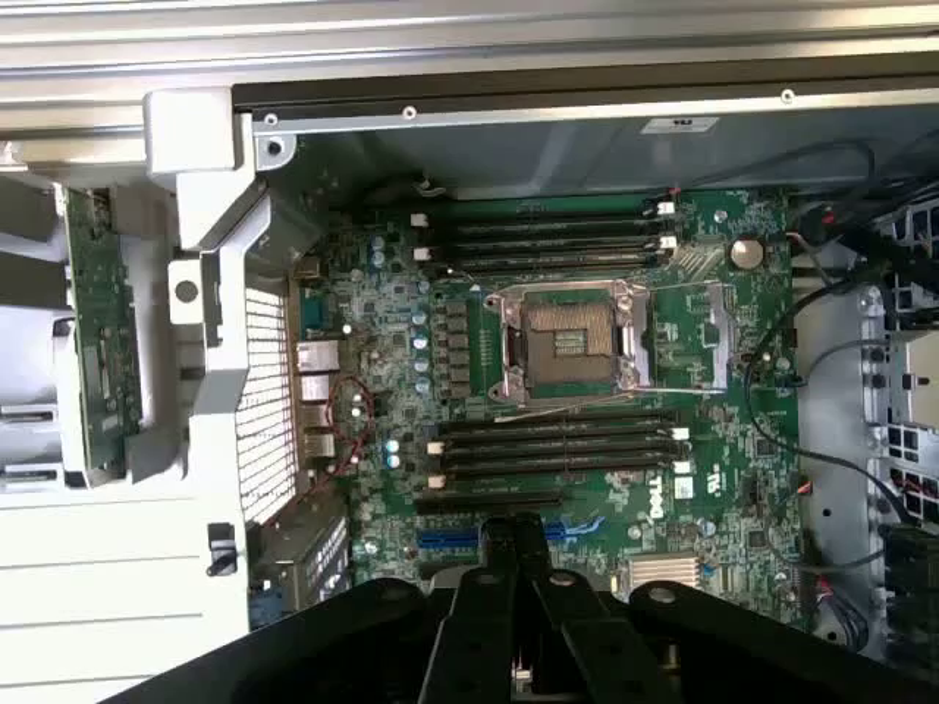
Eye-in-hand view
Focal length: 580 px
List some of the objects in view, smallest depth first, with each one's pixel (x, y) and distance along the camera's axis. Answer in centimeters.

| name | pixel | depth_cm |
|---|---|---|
| black cable | [864, 150] | 27.4 |
| black cable | [876, 176] | 31.9 |
| green circuit board card | [103, 302] | 31.9 |
| black cable | [920, 319] | 33.0 |
| black cable | [876, 206] | 33.3 |
| black cable | [886, 292] | 35.1 |
| green computer motherboard | [581, 360] | 35.7 |
| black cable | [856, 627] | 35.9 |

